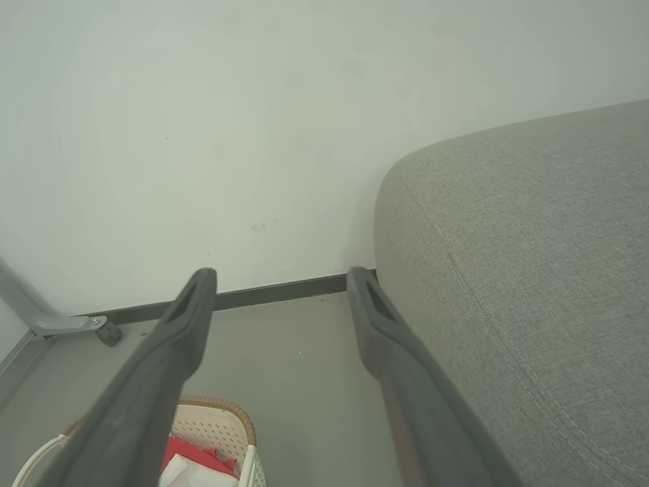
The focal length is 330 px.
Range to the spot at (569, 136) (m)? It's roughly 0.392 m from the lens.
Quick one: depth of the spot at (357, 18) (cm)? 48.4 cm, roughly.
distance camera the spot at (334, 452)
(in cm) It's about 46.5 cm away.
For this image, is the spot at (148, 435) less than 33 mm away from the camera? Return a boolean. False
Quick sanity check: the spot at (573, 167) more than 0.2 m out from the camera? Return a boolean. True
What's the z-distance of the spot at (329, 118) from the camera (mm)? Its depth is about 553 mm.
